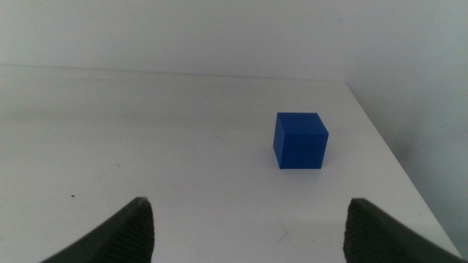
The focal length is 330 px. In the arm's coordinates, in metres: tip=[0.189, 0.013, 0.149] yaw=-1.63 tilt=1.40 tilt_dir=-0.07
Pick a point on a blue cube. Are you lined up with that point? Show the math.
Blue cube: at (301, 132)
Spot straight below the gripper: below the image
Gap right in the image ≈ 0.077 m
Gap up in the image ≈ 0.240 m
Image right, in the arm's axes = (cos(yaw), sin(yaw)) = (cos(-1.63), sin(-1.63)) = (-0.059, -0.998)
Image up, in the arm's axes = (-sin(yaw), cos(yaw)) = (0.998, -0.059)
Move = gap right · image right + gap up · image up = 0.077 · (-0.059, -0.998) + 0.240 · (0.998, -0.059) = (0.235, -0.091) m
New position = tip + move = (0.189, 0.013) + (0.235, -0.091) = (0.424, -0.078) m
Distance to move = √(0.235² + (-0.091)²) = 0.252 m
Lined up (within 0.02 m)? 0.252 ≥ 0.02, so no
